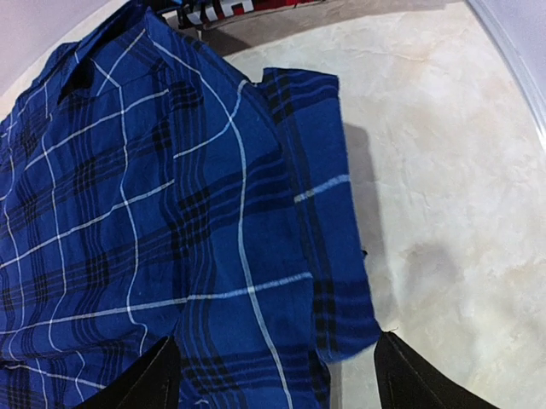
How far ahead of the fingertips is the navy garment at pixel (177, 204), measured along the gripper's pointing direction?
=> 14.5cm in the pointing direction.
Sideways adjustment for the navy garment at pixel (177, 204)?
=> Close to 8.0cm to the left.
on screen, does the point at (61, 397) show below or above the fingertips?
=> The point at (61, 397) appears below the fingertips in the frame.
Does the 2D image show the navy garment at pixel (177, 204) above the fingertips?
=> Yes.
